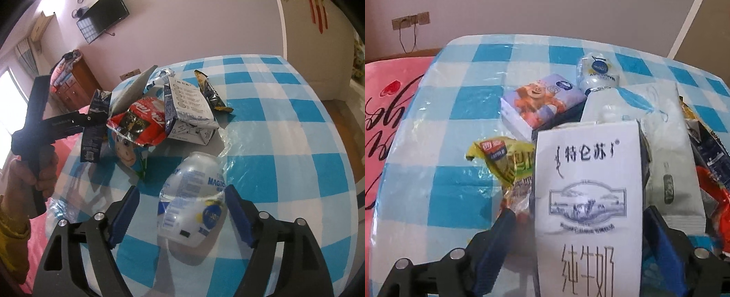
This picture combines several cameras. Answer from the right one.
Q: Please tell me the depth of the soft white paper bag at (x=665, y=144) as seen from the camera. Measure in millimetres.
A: Approx. 127mm.
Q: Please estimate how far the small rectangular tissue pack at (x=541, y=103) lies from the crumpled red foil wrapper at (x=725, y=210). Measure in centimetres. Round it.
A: Approx. 18cm.
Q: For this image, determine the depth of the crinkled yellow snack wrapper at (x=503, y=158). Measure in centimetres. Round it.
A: Approx. 14cm.
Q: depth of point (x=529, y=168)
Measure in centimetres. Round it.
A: Approx. 13cm.
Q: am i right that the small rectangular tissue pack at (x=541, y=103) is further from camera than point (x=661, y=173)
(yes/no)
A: Yes.
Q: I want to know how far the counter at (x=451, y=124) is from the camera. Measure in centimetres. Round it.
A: Approx. 21cm.
